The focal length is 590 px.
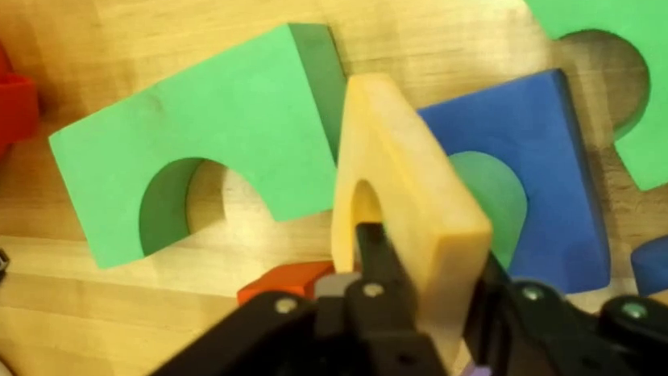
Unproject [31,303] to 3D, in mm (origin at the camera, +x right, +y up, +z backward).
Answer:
(-206, -79, -393)

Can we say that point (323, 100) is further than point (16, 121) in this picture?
No

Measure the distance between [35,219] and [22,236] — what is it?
0.020 metres

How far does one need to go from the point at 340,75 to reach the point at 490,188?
0.288 ft

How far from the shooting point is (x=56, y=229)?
1.201 feet

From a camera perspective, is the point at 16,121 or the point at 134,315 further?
the point at 134,315

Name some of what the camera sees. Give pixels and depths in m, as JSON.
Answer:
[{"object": "blue block", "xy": [530, 113], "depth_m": 0.198}, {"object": "cylinder", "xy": [499, 193], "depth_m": 0.196}, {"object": "orange-tan block", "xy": [414, 189], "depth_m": 0.141}, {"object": "green arch block", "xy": [226, 113], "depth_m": 0.248}]

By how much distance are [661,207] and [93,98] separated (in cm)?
28.3

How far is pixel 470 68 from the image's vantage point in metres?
0.240

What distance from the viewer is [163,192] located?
0.292m

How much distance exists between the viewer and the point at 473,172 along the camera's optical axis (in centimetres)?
20.1

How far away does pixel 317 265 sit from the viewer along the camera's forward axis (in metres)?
0.281

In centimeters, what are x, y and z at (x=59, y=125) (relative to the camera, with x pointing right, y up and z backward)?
(-16.2, 3.7, -34.4)

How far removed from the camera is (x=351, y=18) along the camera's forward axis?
25.6cm

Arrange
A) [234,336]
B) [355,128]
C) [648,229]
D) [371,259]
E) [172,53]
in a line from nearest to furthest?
[234,336]
[371,259]
[355,128]
[648,229]
[172,53]

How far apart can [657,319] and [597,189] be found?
12.2 centimetres

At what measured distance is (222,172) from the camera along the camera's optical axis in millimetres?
303

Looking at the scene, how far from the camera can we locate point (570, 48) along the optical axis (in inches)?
8.83
